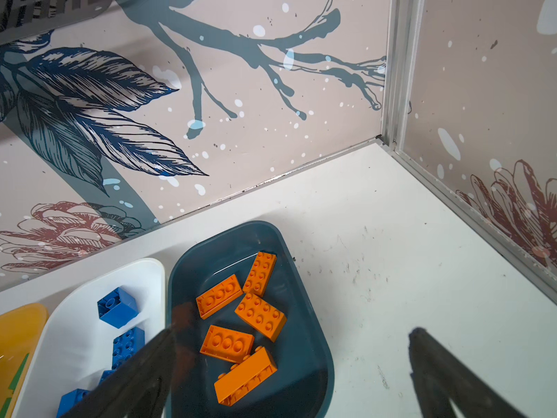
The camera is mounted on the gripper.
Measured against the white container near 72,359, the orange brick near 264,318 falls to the right in the image.
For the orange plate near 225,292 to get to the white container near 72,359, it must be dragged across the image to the left.
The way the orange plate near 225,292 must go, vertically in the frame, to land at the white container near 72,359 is down.
